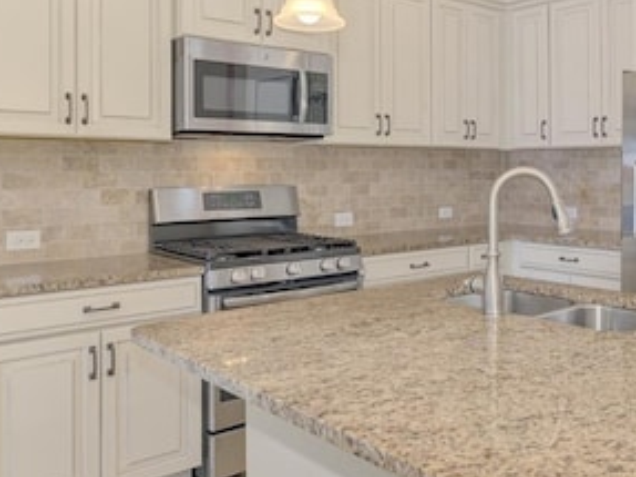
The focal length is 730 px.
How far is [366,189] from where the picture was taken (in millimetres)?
4354

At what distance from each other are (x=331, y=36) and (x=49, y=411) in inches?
81.7

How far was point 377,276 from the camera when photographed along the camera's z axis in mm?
3703

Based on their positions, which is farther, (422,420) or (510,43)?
(510,43)

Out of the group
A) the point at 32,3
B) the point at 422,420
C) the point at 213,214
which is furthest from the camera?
the point at 213,214

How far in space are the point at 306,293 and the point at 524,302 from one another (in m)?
1.27

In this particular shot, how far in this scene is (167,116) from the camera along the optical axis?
3.23 meters

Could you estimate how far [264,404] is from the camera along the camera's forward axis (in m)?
1.36

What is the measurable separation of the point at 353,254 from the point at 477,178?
5.57ft

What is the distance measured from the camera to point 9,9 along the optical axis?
9.44 ft

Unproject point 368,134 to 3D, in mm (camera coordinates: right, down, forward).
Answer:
(284, -566, 3923)

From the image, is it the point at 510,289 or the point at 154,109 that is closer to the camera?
the point at 510,289

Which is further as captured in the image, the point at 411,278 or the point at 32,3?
the point at 411,278

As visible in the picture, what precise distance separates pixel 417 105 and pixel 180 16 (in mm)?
1483

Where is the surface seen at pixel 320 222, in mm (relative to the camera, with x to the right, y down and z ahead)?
(30, -92, 4159)

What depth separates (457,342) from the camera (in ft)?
5.46

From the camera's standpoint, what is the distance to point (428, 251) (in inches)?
154

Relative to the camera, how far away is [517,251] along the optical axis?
168 inches

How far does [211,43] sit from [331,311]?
1641mm

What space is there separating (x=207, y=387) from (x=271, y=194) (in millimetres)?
1135

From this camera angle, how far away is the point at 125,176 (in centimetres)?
349

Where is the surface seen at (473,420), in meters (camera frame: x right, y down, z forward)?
(0.25, 0.29, 1.17)

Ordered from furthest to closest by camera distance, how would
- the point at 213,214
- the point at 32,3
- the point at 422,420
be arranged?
the point at 213,214 > the point at 32,3 > the point at 422,420
